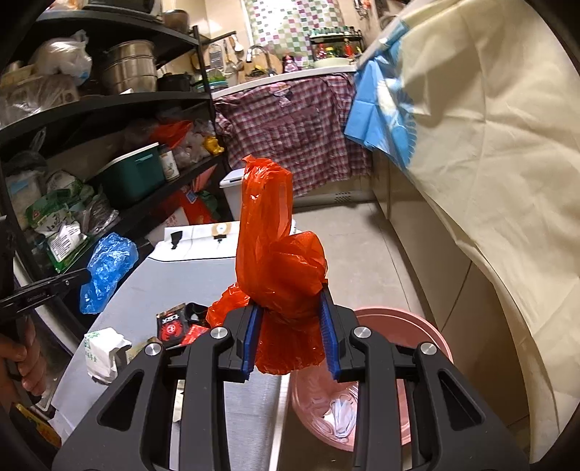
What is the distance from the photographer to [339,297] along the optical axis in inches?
29.63

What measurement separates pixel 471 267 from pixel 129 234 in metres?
0.989

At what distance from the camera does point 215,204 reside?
1242 millimetres

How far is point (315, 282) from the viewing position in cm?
10.5

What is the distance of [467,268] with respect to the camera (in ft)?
1.026

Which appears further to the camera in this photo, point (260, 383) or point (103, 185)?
point (103, 185)

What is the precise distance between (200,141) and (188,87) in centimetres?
33.2

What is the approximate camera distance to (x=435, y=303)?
46.9 cm

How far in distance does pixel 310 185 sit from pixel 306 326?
118.6 centimetres

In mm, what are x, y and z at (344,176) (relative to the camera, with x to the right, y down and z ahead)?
(303, -334, 1174)

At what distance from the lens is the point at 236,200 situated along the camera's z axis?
111.5 centimetres

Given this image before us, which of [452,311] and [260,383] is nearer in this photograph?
[260,383]

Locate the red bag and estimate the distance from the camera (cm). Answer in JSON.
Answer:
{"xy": [280, 286], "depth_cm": 10.0}

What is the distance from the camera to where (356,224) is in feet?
3.697

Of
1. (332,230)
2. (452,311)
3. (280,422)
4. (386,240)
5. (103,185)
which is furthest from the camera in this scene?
(332,230)

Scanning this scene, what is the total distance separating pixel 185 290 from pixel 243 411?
30.2 cm

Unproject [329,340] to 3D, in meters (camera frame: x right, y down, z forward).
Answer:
(0.015, 0.039, 0.078)

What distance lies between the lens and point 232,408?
209 mm

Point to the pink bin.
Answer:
(431, 337)
